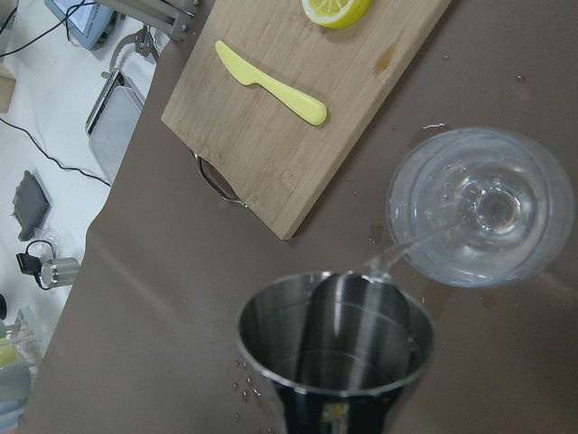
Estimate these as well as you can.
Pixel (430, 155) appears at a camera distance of 0.18 metres.
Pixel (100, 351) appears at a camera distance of 0.65 metres.
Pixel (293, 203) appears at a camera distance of 0.42 metres.
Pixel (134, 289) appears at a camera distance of 0.60 metres.
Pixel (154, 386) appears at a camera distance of 0.58 metres.
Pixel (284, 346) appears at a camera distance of 0.23 metres.
